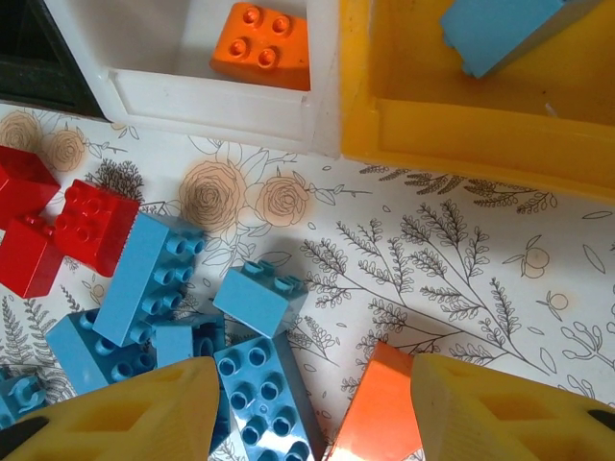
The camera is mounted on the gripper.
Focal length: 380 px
1. Determine the axial distance between the fingertips and the orange-yellow bin at pixel [532, 125]. (in mm)
59
2. Depth reading at the blue brick at pixel [157, 261]? (in mm)
176
3. Give me the side offset to the orange-yellow bin at pixel [532, 125], measured from the fingertips. (in mm)
75 to the right
4. For the hand to aim right at the long orange lego at pixel [379, 429], up or down according to its camera?
down
5. so is the blue brick at pixel [157, 261] left of the tool tip or what
Yes
6. So is the long orange lego at pixel [379, 429] left of the fingers, or right of them?
right
7. how much further does the gripper need to advance to be level with the long orange lego at pixel [379, 429]
(in mm)
30
